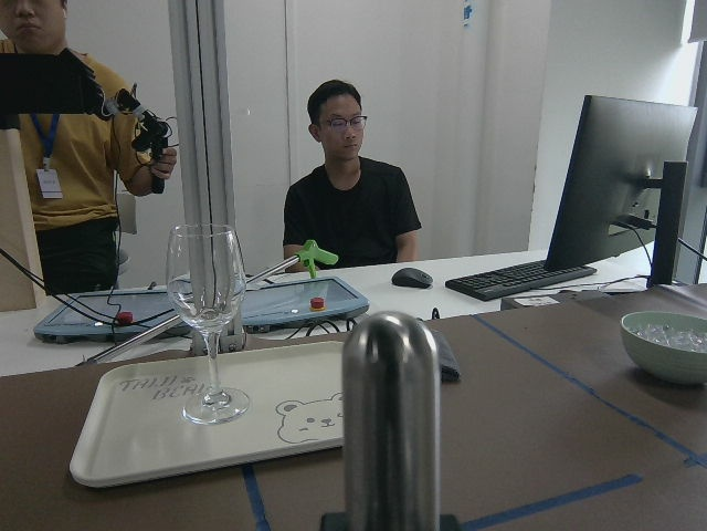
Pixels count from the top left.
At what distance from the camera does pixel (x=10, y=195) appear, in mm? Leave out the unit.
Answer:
1125
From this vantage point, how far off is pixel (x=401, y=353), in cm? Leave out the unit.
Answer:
10.7
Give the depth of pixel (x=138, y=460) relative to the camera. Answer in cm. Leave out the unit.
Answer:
46.7
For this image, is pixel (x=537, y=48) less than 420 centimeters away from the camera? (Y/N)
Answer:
Y
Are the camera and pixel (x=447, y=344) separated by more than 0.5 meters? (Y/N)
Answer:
Y
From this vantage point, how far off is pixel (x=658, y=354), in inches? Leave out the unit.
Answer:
23.3
